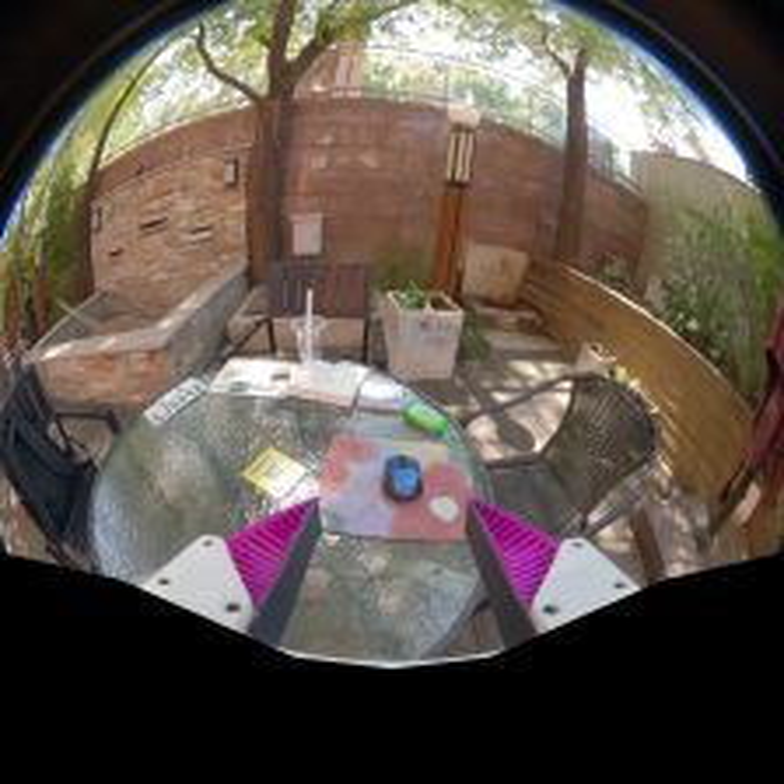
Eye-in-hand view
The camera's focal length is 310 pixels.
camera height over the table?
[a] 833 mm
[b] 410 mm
[b] 410 mm
